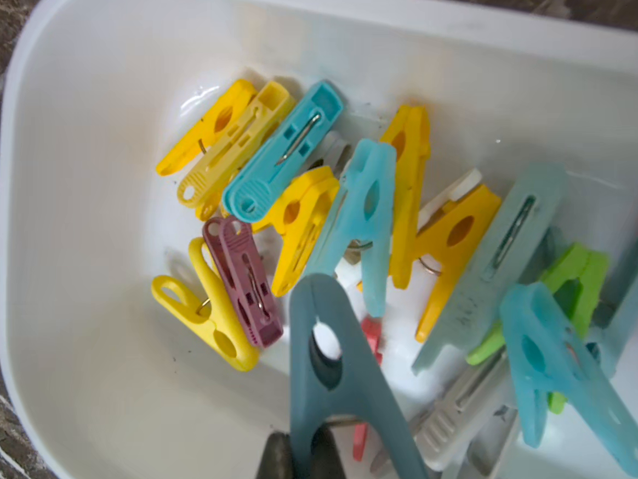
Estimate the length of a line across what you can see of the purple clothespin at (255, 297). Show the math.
Actual span ≈ 5.7 cm
Edges: (220, 217), (275, 341)
Apparent span = √((275 - 220)² + (341 - 217)²) = 136 px
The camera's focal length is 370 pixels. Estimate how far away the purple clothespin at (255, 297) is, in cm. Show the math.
Depth = focal length × actual span / apparent span = 370 × 5.7 / 136 = 15.5 cm
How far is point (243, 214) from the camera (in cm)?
12.0
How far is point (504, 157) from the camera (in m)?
0.124
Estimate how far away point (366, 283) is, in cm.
12.5
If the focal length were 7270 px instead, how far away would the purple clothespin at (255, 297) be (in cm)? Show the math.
Depth = focal length × actual span / apparent span = 7270 × 5.7 / 136 = 304.7 cm
